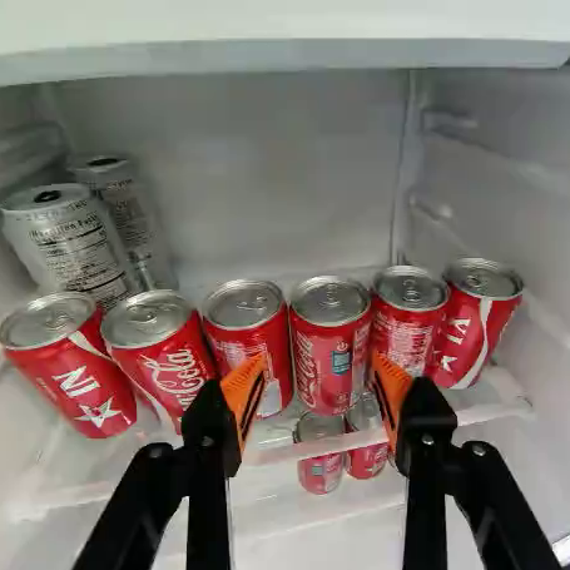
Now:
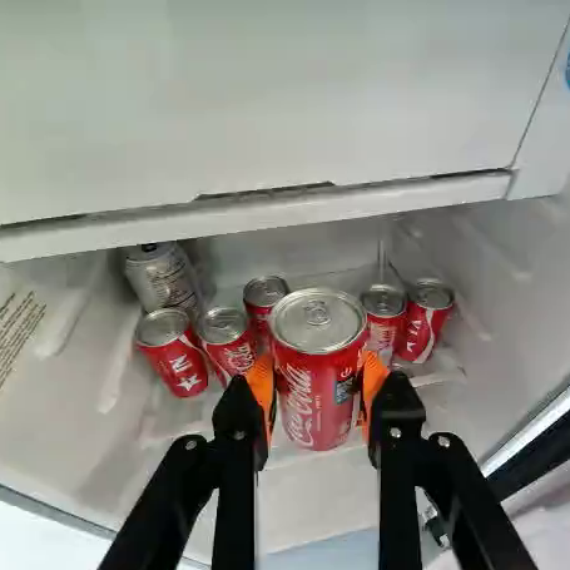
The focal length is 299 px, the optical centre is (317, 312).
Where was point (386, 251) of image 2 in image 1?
[400, 247]
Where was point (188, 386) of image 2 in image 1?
[98, 421]
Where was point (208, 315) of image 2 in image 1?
[128, 302]
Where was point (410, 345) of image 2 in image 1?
[449, 360]
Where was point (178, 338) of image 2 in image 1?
[67, 337]
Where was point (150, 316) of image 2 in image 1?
[37, 303]
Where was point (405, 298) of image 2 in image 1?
[444, 285]
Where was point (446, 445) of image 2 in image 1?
on the gripper
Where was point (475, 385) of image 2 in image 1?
[551, 424]
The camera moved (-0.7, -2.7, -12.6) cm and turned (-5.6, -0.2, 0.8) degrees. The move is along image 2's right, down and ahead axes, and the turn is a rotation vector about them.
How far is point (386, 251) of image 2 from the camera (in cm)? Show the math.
In image 1: (400, 247)
Lens distortion: small
Corrected for the turn = (400, 247) rotated by (5.6, 0.2, -0.8) degrees = (402, 214)
Parallax in y = 214 - 251 = -37 px
Pixels from centre = 214 - 312 = -98 px
Depth = (focal length · move down - pixels from centre · move ahead) / parallax = (299 · (-2.7) - (-98) · (-12.6)) / (-37) = (-807.3 - 1234.8) / (-37) = -2042.1 / (-37) = 55.2 cm
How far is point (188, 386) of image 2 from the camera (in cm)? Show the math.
In image 1: (98, 421)
Lens distortion: small
Corrected for the turn = (98, 421) rotated by (5.6, 0.2, -0.8) degrees = (107, 392)
Parallax in x = 107 - 188 = -81 px
Pixels from centre = 107 - 317 = -210 px
Depth = (focal length · move right - pixels from centre · move ahead) / parallax = (299 · (-0.7) - (-210) · (-12.6)) / (-81) = (-209.3 - 2646) / (-81) = -2855.3 / (-81) = 35.3 cm
